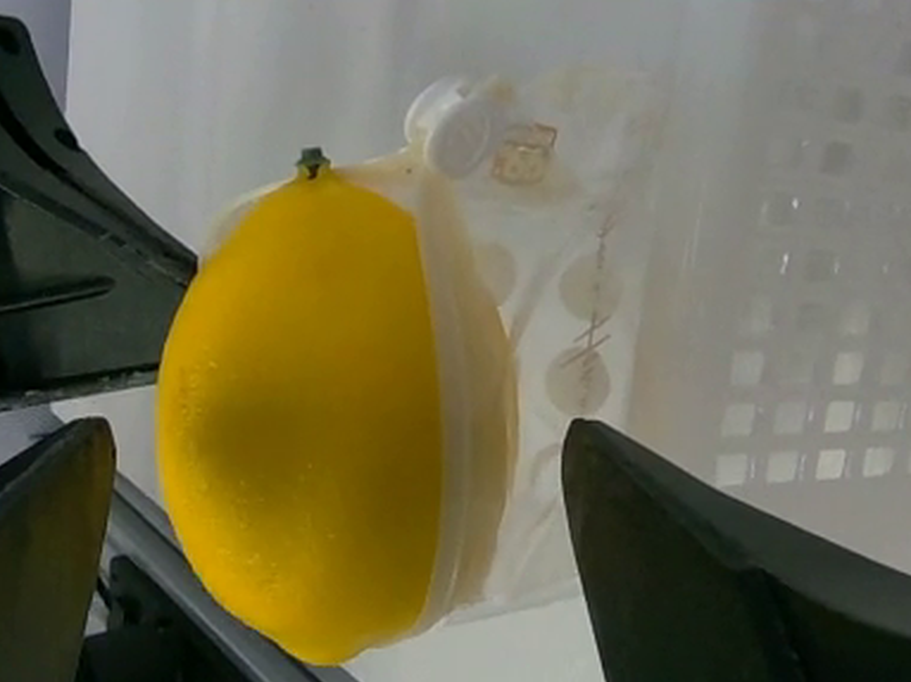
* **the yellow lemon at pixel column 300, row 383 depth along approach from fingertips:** 6 millimeters
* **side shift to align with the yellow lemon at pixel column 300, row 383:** 5 millimeters left
